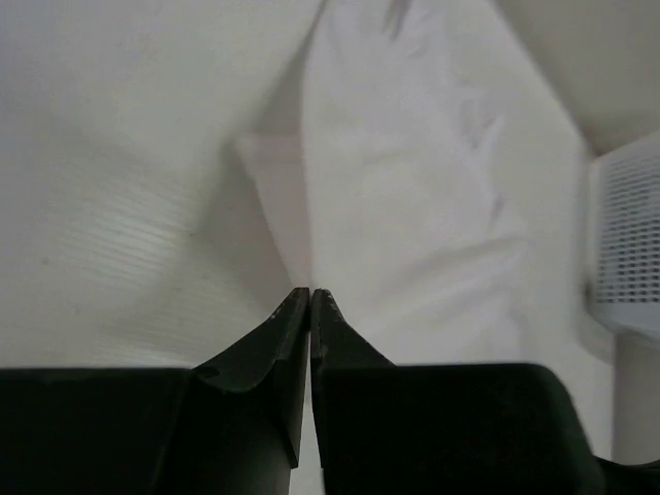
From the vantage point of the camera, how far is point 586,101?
0.616 meters

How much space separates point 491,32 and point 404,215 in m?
0.291

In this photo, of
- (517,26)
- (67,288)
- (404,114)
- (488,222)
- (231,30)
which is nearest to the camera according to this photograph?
(67,288)

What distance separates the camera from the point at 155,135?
0.687 feet

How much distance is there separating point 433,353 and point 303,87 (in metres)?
0.244

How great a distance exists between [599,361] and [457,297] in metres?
0.436

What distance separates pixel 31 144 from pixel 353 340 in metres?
0.171

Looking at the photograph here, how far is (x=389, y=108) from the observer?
336 mm

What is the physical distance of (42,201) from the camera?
17.6cm

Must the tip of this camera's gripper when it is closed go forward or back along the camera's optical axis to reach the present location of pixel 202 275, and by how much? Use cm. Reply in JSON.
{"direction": "forward", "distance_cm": 7.2}

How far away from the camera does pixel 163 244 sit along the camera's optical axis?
0.686ft

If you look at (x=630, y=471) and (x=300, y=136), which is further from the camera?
(x=630, y=471)

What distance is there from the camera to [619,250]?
23.46 inches

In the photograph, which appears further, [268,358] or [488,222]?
[488,222]

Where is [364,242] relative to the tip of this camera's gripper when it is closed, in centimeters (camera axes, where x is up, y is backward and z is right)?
(2.4, -15.4, 3.7)

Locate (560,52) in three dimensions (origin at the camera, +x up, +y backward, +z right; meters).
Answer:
(0.275, -0.543, 0.325)

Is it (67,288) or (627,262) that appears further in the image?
(627,262)

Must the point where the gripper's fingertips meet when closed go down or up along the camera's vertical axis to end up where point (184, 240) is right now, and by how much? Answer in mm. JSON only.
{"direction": "up", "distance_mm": 23}

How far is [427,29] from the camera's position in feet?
1.249

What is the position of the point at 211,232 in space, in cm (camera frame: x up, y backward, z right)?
(1.2, -22.7, -6.2)

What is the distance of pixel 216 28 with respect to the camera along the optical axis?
236mm

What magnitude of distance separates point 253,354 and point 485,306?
1.255 feet

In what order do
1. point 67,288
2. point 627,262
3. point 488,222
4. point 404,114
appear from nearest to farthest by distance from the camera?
point 67,288 < point 404,114 < point 488,222 < point 627,262

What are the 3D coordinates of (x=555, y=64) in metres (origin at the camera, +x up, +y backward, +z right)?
(0.268, -0.564, 0.330)

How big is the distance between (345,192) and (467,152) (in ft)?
0.614

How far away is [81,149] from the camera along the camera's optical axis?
0.187 metres

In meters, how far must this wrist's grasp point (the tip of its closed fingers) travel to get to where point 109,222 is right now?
0.112
